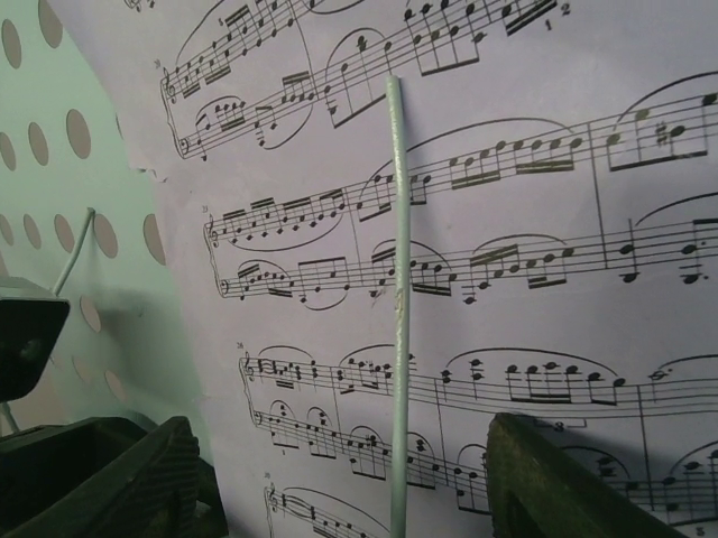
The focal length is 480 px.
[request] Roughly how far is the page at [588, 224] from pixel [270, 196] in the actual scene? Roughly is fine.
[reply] Estimated: 3 inches.
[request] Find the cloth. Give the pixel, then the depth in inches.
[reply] No cloth in view, so I can't say.
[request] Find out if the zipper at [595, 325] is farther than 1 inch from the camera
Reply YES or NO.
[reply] This photo doesn't show any zipper.
